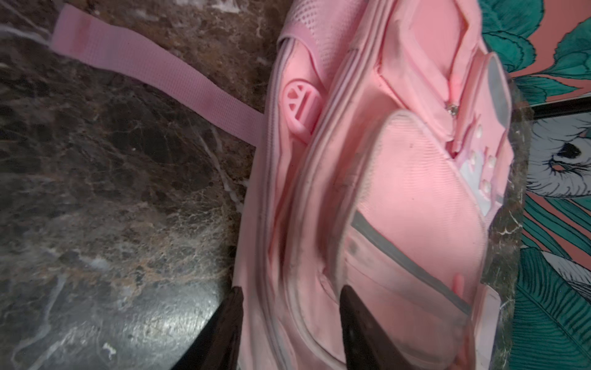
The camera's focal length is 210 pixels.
In this photo, of pixel 501,118 and pixel 55,187, the more distant one is pixel 501,118.
Pixel 358,90 appears at a camera distance of 5.3in.
In this image, pixel 178,251 is behind pixel 314,220 by roughly 0.9in.
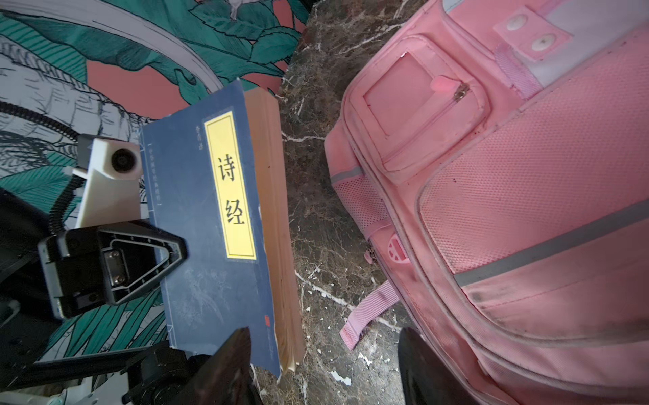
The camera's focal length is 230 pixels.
In this photo, of pixel 404,71 and pixel 545,286, the more distant one is pixel 404,71.
Pixel 268,26 appears at a camera distance of 22.3in.
In this image, pixel 378,281 is behind pixel 568,264 by roughly 5.7in.
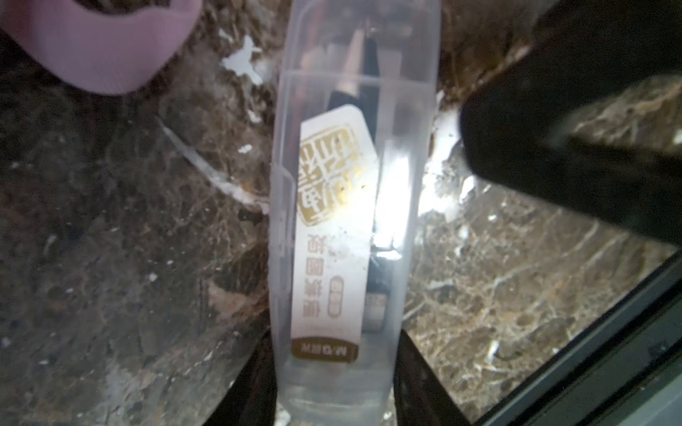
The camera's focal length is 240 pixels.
Pixel 251,279 appears at a camera distance of 3.6in.
In this image, pixel 589,385 is behind pixel 464,171 by roughly 1.1in.
